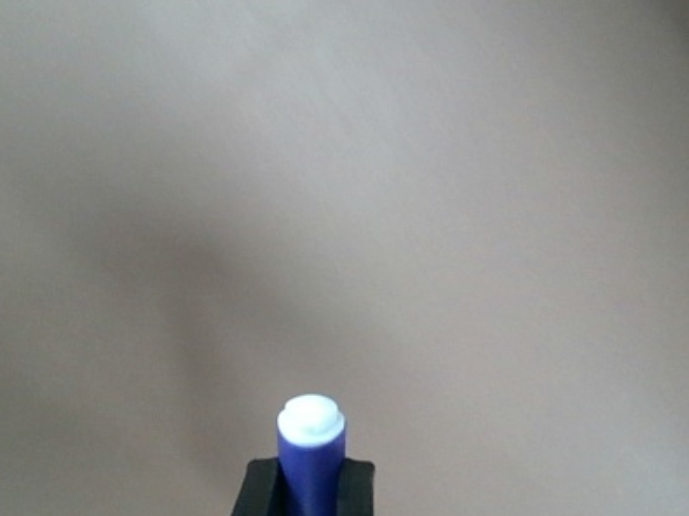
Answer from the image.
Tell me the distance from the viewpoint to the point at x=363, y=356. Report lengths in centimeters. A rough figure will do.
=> 38 cm
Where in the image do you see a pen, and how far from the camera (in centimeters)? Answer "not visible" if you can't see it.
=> x=307, y=492, 15 cm
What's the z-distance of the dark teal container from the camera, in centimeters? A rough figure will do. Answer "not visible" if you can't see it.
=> not visible
